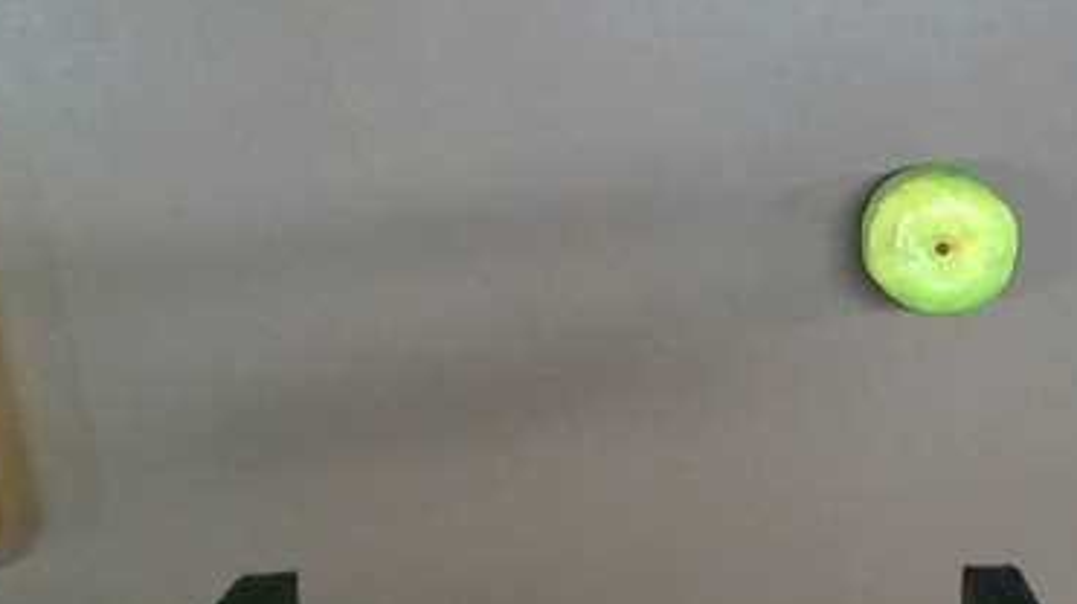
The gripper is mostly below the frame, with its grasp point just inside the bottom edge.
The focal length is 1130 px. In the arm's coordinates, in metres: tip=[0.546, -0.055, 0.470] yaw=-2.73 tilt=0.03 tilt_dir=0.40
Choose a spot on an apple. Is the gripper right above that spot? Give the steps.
Apple: pixel (939, 236)
Going straight down, the gripper lands at: (701, 190)
Gap right in the image ≈ 0.122 m
Gap up in the image ≈ -0.018 m
Image right, in the arm's axes = (cos(yaw), sin(yaw)) = (cos(-2.73), sin(-2.73)) = (-0.916, -0.400)
Image up, in the arm's axes = (-sin(yaw), cos(yaw)) = (0.400, -0.916)
Move = gap right * image right + gap up * image up = 0.122 * (-0.916, -0.400) + (-0.018) * (0.400, -0.916) = (-0.119, -0.032) m
Goal = tip + move = (0.546, -0.055) + (-0.119, -0.032) = (0.427, -0.087) m
Length of the move = sqrt((-0.119)^2 + (-0.032)^2) = 0.123 m
Lined up (within 0.02 m)? 0.123 >= 0.02, so no
